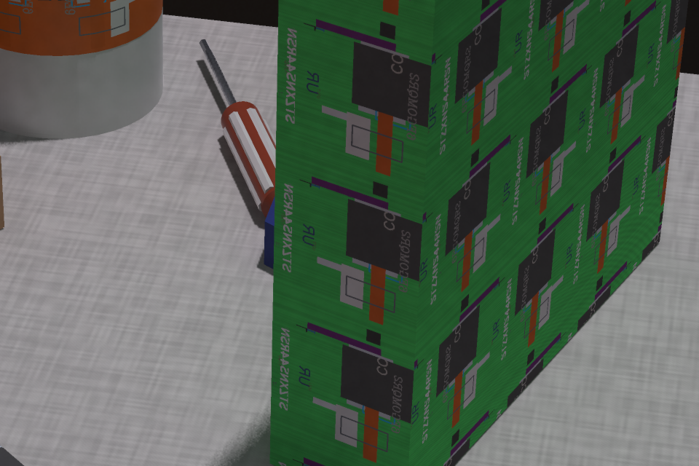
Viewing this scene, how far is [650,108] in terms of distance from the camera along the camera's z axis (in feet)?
3.127

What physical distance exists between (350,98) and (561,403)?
18.6cm

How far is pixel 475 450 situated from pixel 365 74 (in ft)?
0.577

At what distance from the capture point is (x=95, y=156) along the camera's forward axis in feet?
3.459

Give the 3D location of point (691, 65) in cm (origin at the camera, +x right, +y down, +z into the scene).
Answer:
(20.0, -9.8, 147.5)

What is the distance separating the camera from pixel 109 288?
974mm

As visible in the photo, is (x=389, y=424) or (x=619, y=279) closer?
(x=389, y=424)

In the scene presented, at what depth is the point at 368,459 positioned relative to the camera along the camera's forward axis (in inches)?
33.80

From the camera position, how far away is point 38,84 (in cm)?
105.1

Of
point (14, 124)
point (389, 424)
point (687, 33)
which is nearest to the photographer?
point (389, 424)

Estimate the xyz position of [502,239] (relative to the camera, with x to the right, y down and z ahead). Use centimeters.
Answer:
(5.2, 0.2, 86.1)

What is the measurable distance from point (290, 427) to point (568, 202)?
0.131m

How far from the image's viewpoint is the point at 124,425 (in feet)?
2.958

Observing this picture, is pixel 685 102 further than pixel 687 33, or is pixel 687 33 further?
pixel 687 33

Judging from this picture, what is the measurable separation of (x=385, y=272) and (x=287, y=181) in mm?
44

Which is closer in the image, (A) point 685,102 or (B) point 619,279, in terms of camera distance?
(B) point 619,279

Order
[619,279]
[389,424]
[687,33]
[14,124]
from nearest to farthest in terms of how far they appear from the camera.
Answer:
[389,424]
[619,279]
[14,124]
[687,33]

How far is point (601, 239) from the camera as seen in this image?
3.119ft

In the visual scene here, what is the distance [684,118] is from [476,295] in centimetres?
27.1

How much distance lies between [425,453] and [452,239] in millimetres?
83

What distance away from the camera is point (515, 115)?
83.7 centimetres

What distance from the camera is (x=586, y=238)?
935mm

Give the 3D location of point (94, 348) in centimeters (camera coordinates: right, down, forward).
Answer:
(-9.5, 4.3, 94.0)
